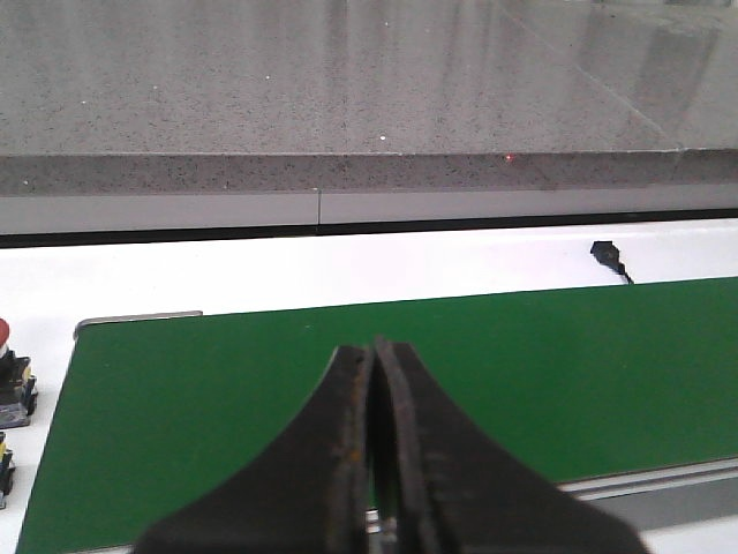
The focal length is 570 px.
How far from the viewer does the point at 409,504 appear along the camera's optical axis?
6.2cm

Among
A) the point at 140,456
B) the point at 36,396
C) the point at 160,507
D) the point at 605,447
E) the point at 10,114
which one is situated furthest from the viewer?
the point at 10,114

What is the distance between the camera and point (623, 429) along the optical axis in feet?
1.12

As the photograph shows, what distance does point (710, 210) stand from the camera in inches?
26.22

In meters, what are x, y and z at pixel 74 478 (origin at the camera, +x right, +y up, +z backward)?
(-0.150, -0.114, -0.290)

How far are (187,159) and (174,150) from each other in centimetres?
1.4

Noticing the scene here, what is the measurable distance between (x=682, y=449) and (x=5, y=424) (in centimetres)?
42.6

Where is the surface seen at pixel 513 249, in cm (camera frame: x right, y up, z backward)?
(15.0, 0.4, -59.4)

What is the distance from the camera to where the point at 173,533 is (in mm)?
53

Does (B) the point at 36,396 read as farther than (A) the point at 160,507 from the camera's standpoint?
Yes

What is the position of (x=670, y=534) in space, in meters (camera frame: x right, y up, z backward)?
(0.191, -0.179, -0.364)

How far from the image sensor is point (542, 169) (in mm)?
584

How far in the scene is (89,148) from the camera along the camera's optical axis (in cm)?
49.9

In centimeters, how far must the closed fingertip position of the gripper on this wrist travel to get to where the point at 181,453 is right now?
22.7

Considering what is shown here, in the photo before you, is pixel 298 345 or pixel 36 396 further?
pixel 36 396

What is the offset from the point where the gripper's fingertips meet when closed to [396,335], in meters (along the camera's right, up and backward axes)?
(0.018, -0.023, -0.272)

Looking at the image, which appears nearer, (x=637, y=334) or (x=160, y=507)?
(x=160, y=507)

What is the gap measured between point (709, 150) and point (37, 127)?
26.23 inches

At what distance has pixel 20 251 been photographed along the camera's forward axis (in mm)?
527

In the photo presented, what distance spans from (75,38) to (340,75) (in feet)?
1.11

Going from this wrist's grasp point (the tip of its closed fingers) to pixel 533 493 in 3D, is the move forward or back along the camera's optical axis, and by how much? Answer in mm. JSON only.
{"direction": "back", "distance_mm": 55}

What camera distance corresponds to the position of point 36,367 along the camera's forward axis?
0.42 metres

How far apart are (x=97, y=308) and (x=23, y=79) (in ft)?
0.98

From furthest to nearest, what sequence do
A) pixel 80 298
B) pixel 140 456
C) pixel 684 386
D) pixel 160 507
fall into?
1. pixel 80 298
2. pixel 684 386
3. pixel 140 456
4. pixel 160 507

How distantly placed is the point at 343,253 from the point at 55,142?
0.901ft

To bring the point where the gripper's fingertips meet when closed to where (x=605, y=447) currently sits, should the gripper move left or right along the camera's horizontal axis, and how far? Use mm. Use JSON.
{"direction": "right", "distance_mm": 136}

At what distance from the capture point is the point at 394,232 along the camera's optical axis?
1.985ft
